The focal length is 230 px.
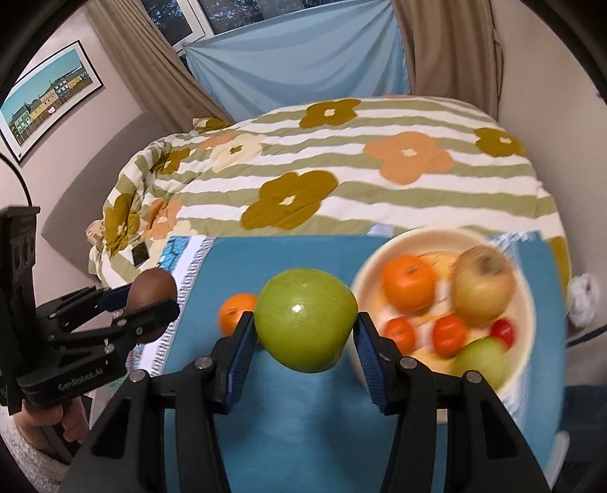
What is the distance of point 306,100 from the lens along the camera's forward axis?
3.964 feet

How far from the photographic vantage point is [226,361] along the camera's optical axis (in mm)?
77

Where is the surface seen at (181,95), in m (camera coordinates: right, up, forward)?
(-0.840, 1.128, 1.138)

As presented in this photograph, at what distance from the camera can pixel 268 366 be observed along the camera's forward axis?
0.773 ft

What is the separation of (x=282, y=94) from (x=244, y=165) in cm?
76.0

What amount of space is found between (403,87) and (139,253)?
160.8 centimetres

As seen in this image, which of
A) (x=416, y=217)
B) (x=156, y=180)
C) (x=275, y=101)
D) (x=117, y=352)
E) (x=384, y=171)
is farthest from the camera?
(x=275, y=101)

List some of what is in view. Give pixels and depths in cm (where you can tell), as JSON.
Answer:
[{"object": "green apple", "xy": [305, 319], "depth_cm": 9.2}, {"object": "cream bowl", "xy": [530, 303]}]

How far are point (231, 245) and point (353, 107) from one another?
861 millimetres

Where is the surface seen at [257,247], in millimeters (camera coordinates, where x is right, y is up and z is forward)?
(-69, 18, 338)

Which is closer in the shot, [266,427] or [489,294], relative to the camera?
[489,294]

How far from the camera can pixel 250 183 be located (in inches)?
30.24

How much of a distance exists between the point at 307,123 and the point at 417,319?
94.3 cm

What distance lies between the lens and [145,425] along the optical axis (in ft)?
0.143

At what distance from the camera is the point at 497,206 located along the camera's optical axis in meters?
0.427

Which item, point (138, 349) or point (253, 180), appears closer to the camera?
point (138, 349)

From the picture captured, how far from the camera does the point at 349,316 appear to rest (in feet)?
0.322

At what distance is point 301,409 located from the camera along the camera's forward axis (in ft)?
0.656
